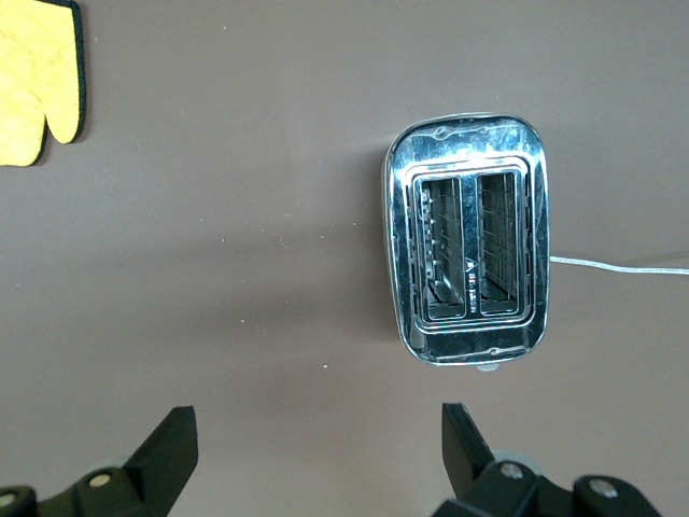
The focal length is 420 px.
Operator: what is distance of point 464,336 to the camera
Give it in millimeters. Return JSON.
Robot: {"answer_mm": 422}
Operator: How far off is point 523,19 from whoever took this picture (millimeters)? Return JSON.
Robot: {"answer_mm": 532}
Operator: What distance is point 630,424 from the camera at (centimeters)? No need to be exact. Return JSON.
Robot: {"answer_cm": 62}
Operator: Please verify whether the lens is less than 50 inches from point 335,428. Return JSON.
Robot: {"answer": true}
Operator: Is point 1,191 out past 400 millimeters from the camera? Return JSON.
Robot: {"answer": true}
